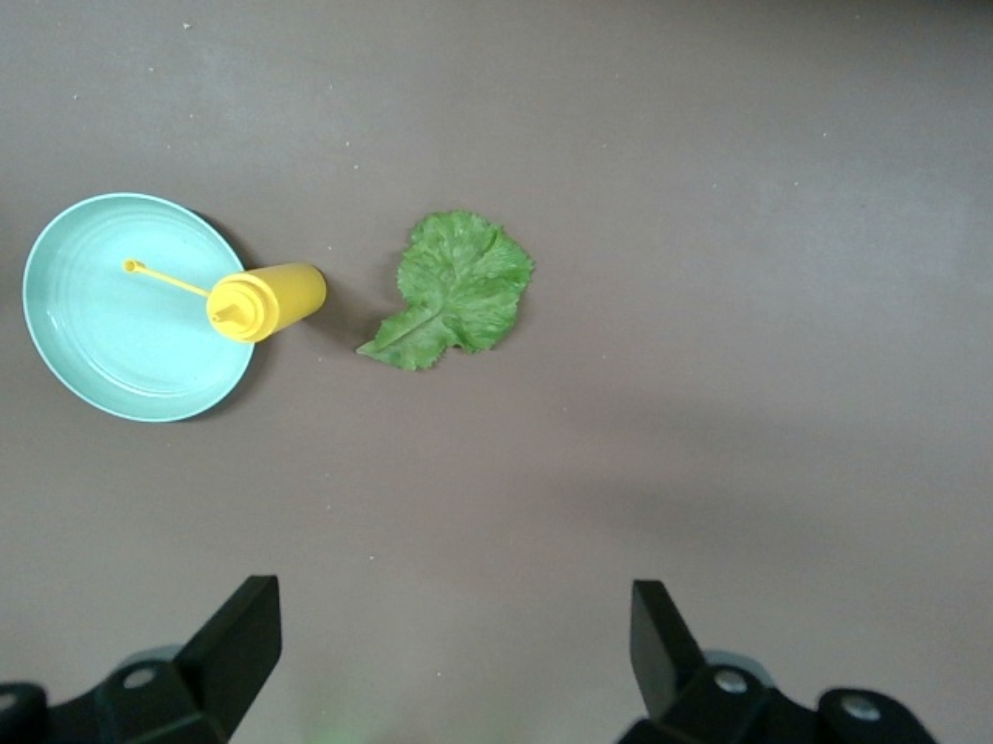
Would pulling the yellow squeeze bottle at (267, 301) to the left bring it closer to the centre of the photo?

no

If a robot asked for the item further right, in the camera's view, chose wrongly, which did it take, the yellow squeeze bottle at (267, 301) or the green lettuce leaf?

the yellow squeeze bottle

